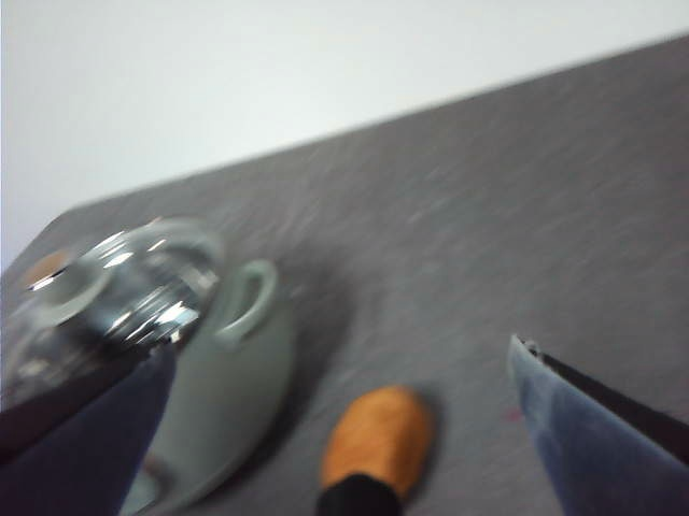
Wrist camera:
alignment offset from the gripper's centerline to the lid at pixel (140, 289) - left by 209 millimetres; down by 132 millimetres
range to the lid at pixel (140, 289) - 481 millimetres
